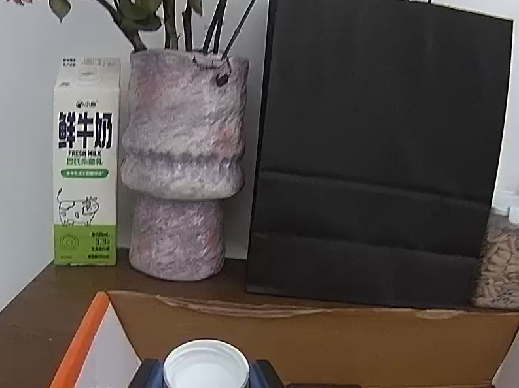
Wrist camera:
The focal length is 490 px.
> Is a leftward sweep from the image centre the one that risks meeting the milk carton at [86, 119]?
yes
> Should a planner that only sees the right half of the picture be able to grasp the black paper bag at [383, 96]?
yes
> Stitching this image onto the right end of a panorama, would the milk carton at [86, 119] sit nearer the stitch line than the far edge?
yes
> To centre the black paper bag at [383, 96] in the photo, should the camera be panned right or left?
right
